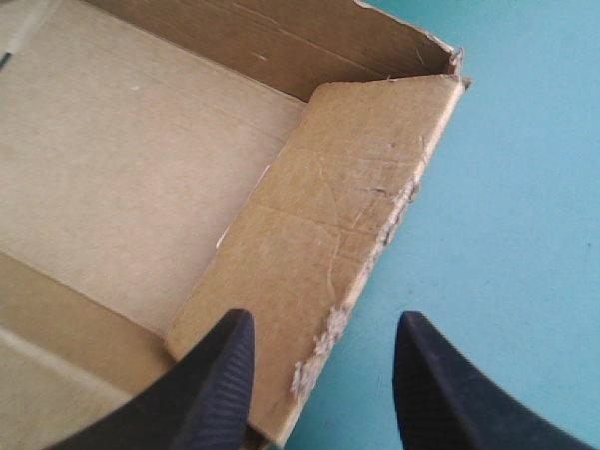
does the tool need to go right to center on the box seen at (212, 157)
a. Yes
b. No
b.
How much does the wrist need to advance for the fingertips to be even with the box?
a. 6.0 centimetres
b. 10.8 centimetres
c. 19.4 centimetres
c.
